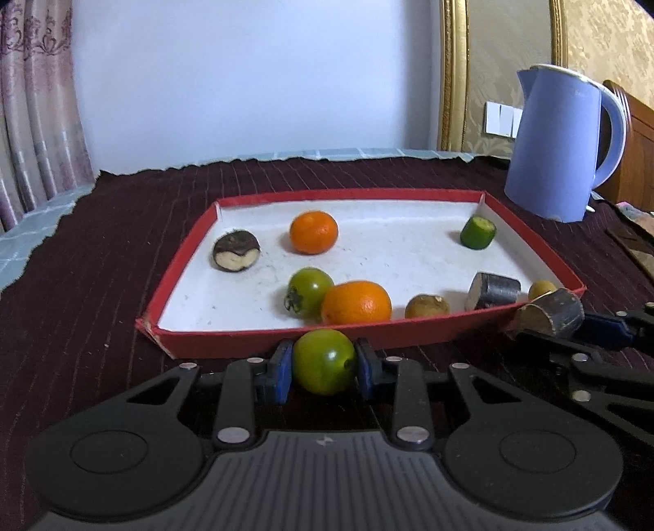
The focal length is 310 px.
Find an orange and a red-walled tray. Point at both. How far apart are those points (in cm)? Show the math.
Orange: pixel (314, 231), depth: about 26.5 cm
Red-walled tray: pixel (398, 237), depth: about 30.1 cm
Gap across the image: about 8.3 cm
Depth gap = 30.1 - 26.5 = 3.6 cm
Straight-line distance = sqrt(gap across the image^2 + depth gap^2) = sqrt(8.3^2 + 3.6^2) = 9.0 cm
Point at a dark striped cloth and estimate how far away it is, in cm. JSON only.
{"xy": [71, 347], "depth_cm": 17.9}
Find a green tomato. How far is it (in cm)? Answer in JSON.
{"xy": [323, 354], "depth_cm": 13.1}
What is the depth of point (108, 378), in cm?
16.2
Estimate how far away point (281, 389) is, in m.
0.103
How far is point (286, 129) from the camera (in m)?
0.830
